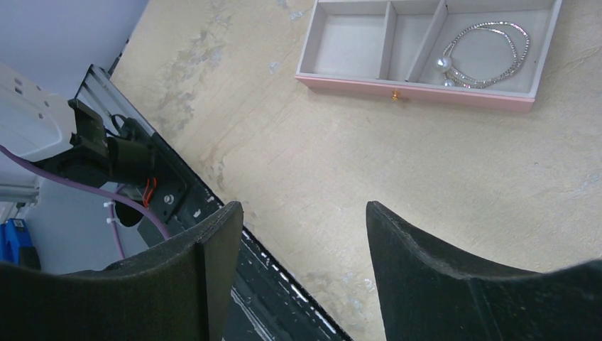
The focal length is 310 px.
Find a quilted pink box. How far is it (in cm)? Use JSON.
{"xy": [377, 40], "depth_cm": 32.4}
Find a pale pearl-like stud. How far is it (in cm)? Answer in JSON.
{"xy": [444, 60], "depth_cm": 27.7}
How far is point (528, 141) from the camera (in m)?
0.251
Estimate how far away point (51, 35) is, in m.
0.530
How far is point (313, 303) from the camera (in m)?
0.322
